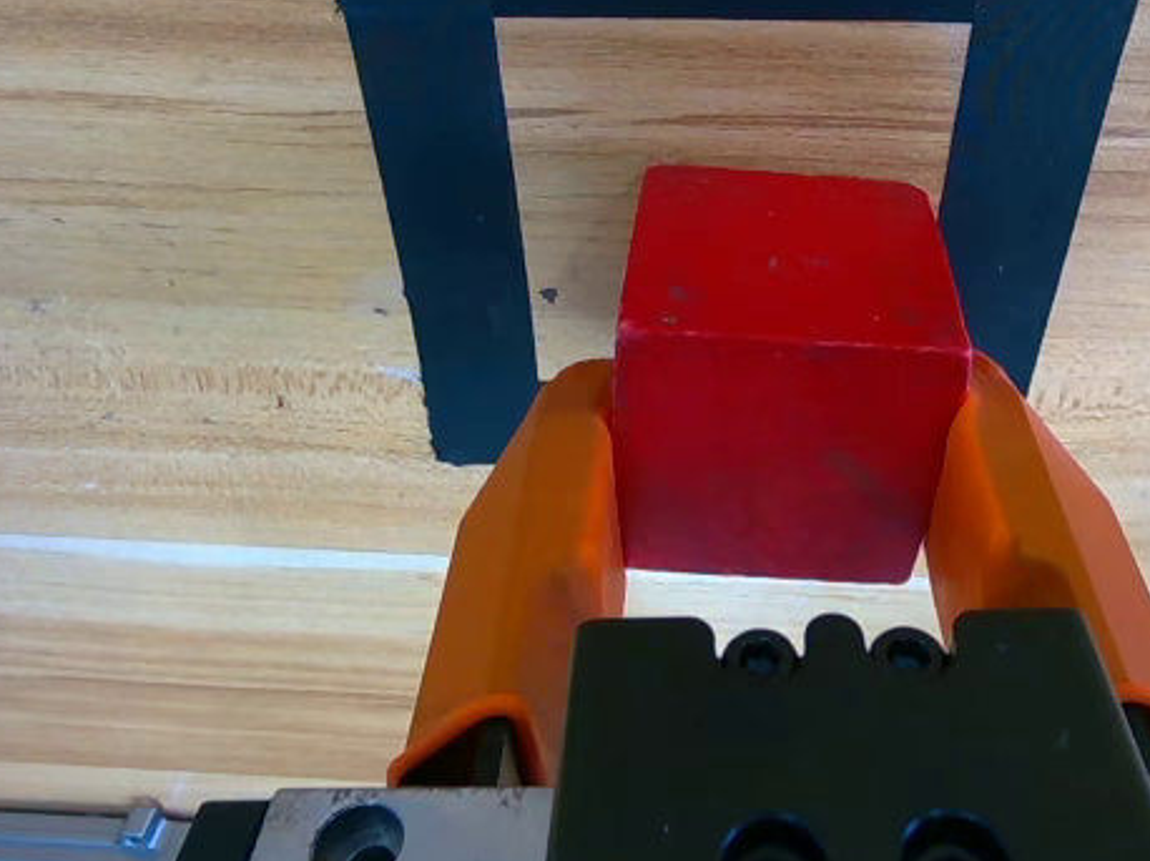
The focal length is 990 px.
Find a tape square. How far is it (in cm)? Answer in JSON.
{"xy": [430, 154], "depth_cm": 14.3}
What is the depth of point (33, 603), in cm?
21.4
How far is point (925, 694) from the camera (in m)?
0.076
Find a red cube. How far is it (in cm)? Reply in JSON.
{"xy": [787, 367], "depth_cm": 11.5}
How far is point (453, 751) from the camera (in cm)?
8.7
